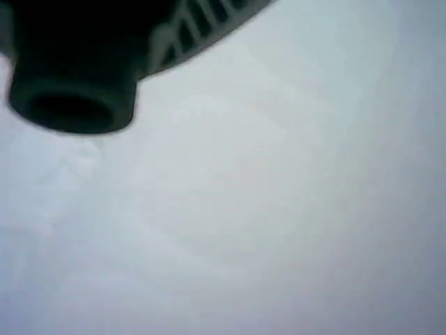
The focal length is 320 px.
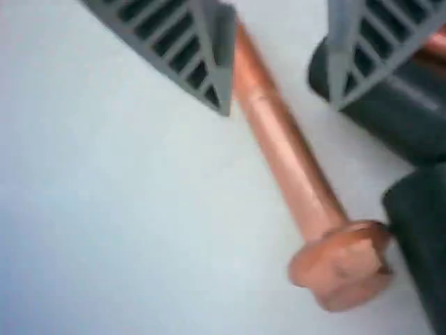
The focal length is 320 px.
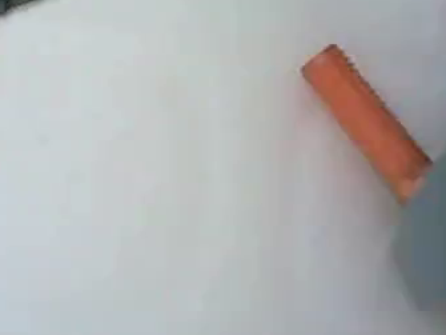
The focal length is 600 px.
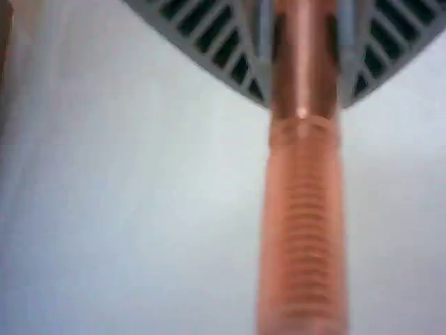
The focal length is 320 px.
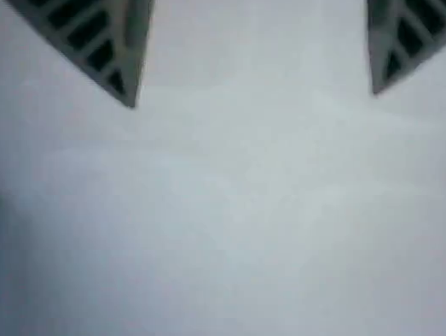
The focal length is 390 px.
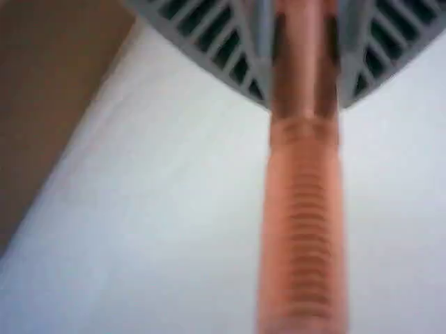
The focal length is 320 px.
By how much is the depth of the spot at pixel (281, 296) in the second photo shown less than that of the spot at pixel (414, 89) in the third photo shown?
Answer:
0.056 m
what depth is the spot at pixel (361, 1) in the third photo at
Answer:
0.235 m
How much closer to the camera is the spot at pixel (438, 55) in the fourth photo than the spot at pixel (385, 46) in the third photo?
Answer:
0.079 m
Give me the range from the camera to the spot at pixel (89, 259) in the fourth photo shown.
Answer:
0.155 m
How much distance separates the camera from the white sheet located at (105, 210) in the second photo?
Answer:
0.155 m
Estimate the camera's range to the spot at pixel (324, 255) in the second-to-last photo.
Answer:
0.213 m
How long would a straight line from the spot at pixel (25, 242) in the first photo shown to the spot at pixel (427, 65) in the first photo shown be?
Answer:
0.349 m
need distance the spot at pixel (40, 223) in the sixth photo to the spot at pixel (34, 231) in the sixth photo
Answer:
0.006 m
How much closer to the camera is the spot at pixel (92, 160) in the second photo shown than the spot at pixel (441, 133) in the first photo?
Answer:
0.116 m
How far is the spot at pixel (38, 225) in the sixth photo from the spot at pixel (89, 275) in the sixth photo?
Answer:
0.045 m
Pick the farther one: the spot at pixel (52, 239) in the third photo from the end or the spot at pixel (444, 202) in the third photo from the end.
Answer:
The spot at pixel (444, 202) in the third photo from the end
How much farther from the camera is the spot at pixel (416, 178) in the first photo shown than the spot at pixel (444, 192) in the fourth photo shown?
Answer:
0.056 m
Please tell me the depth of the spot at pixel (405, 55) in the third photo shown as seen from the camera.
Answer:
0.237 m
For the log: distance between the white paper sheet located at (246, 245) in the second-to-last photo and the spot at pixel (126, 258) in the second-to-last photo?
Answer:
0.067 m
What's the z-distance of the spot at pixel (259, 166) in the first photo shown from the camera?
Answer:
0.255 m
